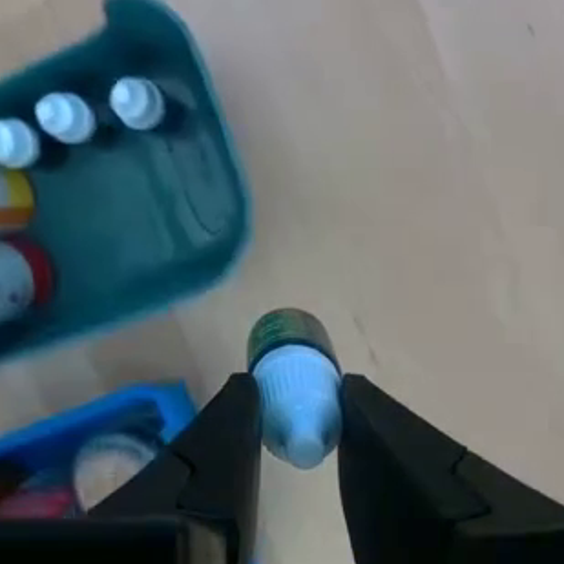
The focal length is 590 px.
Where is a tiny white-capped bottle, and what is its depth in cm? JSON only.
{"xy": [4, 137], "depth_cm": 22.2}
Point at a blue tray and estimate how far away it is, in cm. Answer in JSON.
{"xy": [41, 446], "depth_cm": 25.3}
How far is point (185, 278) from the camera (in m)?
0.23
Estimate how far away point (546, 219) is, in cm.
23.3
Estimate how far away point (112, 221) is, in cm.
26.3
